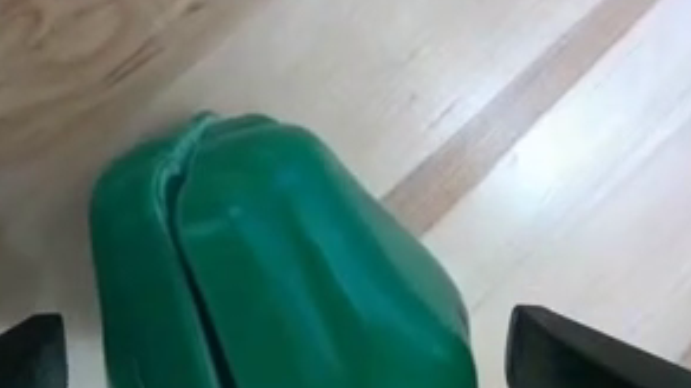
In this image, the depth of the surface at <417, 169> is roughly 14 centimetres.
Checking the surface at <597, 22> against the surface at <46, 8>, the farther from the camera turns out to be the surface at <597, 22>.
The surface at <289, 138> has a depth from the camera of 9 centimetres.
